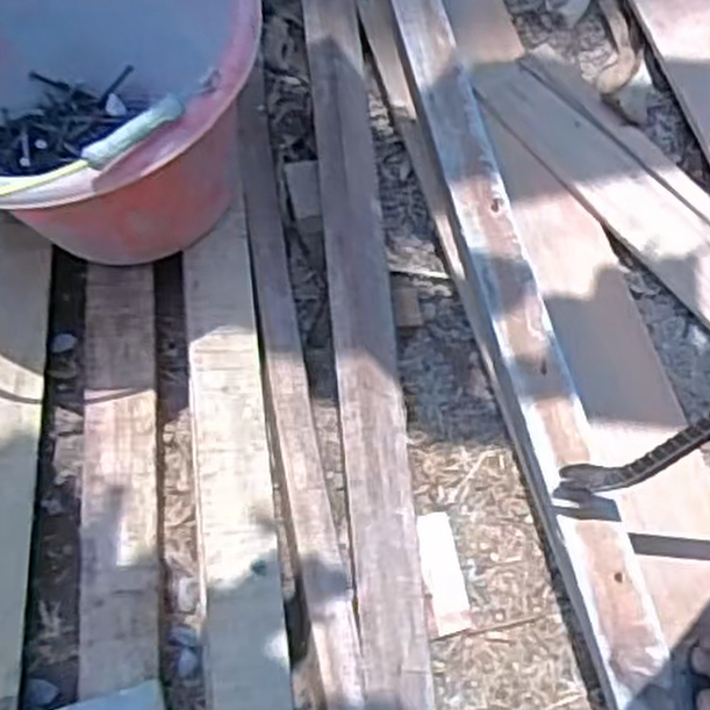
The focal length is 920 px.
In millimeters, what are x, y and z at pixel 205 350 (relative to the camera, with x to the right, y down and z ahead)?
(-124, -4, 816)

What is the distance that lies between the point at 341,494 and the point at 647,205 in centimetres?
45.7

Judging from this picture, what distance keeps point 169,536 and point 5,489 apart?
132 millimetres

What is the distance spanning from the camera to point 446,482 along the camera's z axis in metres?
0.87

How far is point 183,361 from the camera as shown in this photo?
0.89 metres

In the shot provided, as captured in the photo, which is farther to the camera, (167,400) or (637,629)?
(167,400)

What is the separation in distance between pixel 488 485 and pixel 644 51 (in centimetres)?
57.6

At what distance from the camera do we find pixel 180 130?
66.6 cm

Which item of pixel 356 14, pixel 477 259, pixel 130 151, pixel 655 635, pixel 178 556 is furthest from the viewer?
pixel 356 14

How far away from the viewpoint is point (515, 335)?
2.823 feet

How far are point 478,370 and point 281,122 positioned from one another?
348mm

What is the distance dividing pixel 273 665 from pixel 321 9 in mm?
673

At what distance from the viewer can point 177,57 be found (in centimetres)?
88.9

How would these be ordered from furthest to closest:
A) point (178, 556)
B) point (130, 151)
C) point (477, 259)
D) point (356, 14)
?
point (356, 14) > point (477, 259) > point (178, 556) > point (130, 151)

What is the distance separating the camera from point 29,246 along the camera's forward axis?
86.0cm

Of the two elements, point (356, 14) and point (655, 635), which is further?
point (356, 14)

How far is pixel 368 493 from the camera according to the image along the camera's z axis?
2.526ft

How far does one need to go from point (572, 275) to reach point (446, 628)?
37.7 cm

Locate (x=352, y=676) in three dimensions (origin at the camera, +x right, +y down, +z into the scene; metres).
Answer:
(0.001, 0.252, 0.729)

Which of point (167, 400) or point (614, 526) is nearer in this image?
point (614, 526)

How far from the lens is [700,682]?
0.70 meters

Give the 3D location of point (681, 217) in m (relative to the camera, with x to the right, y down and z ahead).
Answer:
(0.357, -0.150, 0.968)

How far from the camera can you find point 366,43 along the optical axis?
1059mm
